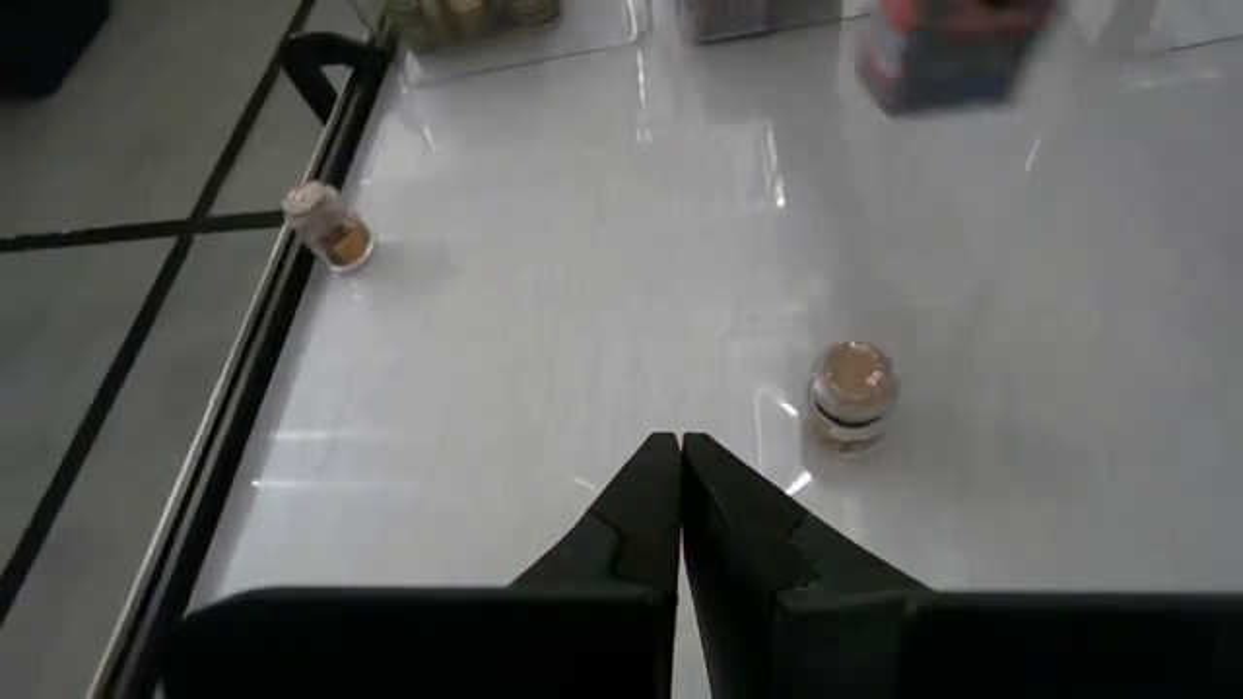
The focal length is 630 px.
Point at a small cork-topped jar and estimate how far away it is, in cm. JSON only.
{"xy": [851, 391], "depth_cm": 27.5}
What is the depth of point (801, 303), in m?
0.369
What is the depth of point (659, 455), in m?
0.094
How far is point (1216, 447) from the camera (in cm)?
28.8
